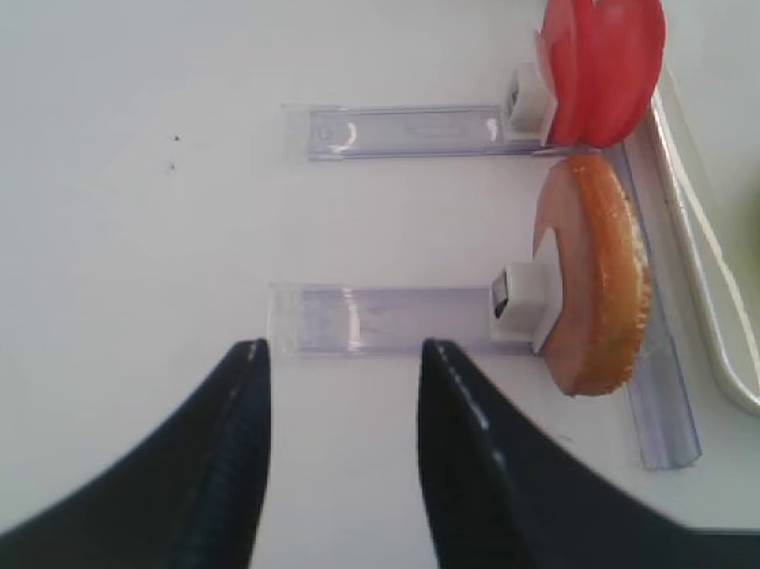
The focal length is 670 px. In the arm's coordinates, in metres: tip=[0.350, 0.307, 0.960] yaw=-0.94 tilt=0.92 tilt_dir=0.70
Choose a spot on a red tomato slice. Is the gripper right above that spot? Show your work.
Red tomato slice: at (570, 21)
Where the gripper would land: (381, 507)
Offset right in the picture ≈ 0.098 m
Offset up in the picture ≈ 0.196 m
Picture right, in the arm's axes = (cos(yaw), sin(yaw)) = (cos(-0.94), sin(-0.94)) = (0.590, -0.808)
Picture up, in the arm's axes = (-sin(yaw), cos(yaw)) = (0.808, 0.590)
Move = offset right × picture right + offset up × picture up = 0.098 × (0.590, -0.808) + 0.196 × (0.808, 0.590) = (0.216, 0.036) m
New position = tip + move = (0.350, 0.307) + (0.216, 0.036) = (0.566, 0.343) m
Length of the move = √(0.216² + 0.036²) = 0.219 m
Lined up (within 0.02 m)? 0.219 ≥ 0.02, so no
